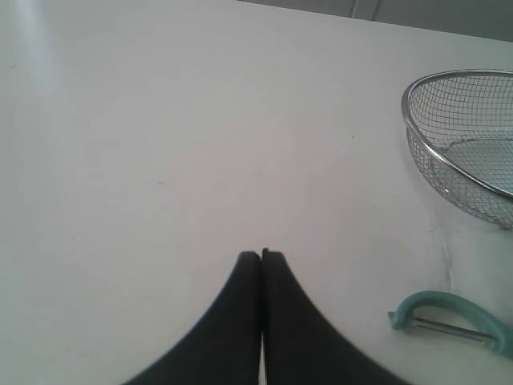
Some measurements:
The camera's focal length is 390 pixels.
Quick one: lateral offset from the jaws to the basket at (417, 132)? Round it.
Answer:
right: 14cm
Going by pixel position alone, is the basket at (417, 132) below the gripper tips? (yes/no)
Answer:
no
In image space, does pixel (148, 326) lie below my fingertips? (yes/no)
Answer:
yes
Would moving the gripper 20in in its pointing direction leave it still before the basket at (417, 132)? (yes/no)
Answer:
no
